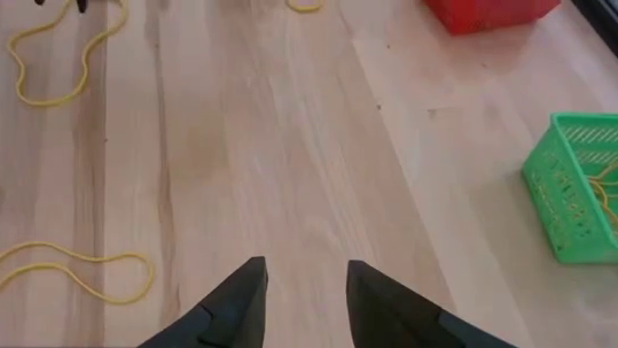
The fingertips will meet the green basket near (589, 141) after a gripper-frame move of 24.6cm right, 0.1cm up and 20.5cm forward.
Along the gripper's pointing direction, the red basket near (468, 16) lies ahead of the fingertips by 32.4cm.
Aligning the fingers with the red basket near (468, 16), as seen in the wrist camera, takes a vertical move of 10.7cm up.
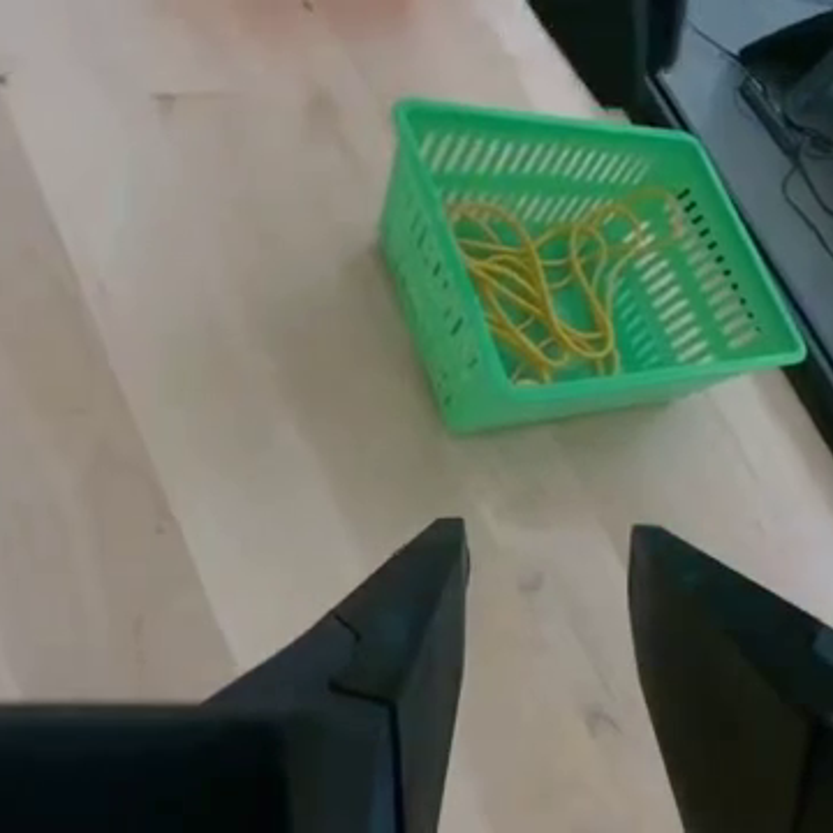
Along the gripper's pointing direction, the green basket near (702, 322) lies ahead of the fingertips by 22.8cm.
